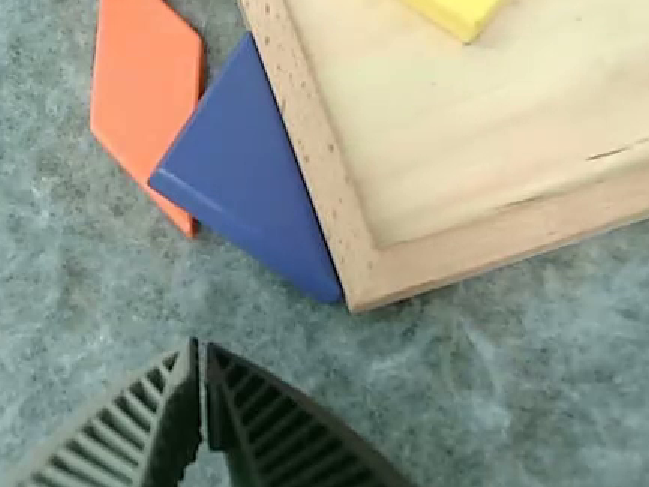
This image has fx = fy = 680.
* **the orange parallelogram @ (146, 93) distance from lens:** 14.6 cm
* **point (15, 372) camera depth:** 13.3 cm
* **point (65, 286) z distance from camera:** 13.6 cm
